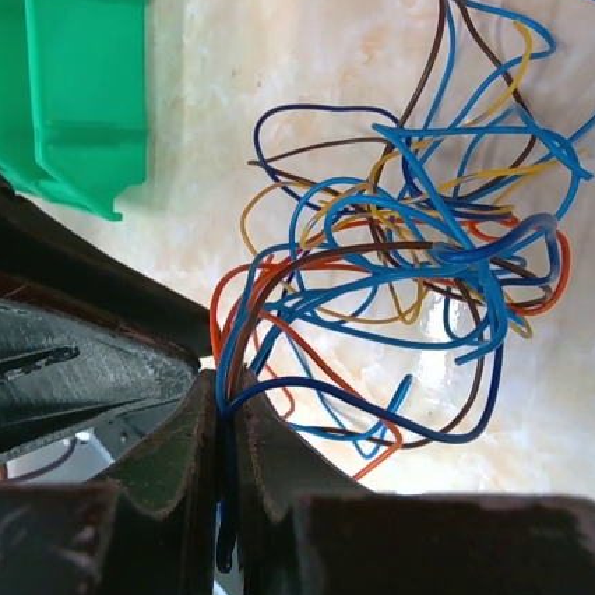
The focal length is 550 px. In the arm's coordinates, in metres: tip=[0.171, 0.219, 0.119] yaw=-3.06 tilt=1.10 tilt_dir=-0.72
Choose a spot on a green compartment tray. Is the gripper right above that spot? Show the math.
Green compartment tray: pixel (34, 46)
Spot straight below the gripper: (455, 327)
Error right in the image: about -0.228 m
Error up in the image: about 0.137 m
Image right, in the arm's axes = (cos(yaw), sin(yaw)) = (cos(-3.06), sin(-3.06)) = (-0.997, -0.082)
Image up, in the arm's axes = (-sin(yaw), cos(yaw)) = (0.082, -0.997)
Move = error right * image right + error up * image up = -0.228 * (-0.997, -0.082) + 0.137 * (0.082, -0.997) = (0.239, -0.118) m
Target = tip + move = (0.171, 0.219) + (0.239, -0.118) = (0.410, 0.101) m
Distance to move = sqrt(0.239^2 + (-0.118)^2) = 0.267 m
Lined up (within 0.02 m)? 0.267 >= 0.02, so no
